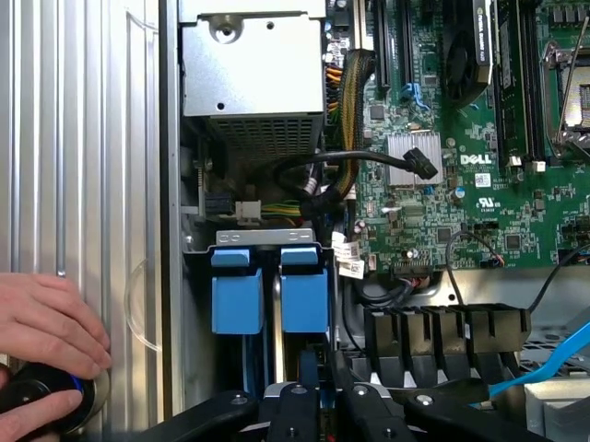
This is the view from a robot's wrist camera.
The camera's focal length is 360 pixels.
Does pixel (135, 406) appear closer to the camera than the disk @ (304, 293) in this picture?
Nope
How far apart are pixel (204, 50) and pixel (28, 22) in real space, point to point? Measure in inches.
Approximately 11.8 inches
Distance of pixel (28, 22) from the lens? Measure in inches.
Approximately 13.5 inches
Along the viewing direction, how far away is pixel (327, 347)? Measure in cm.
Approximately 17.3 centimeters
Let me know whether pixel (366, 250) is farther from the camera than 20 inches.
Nope
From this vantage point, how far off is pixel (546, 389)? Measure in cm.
Approximately 22.3 centimeters
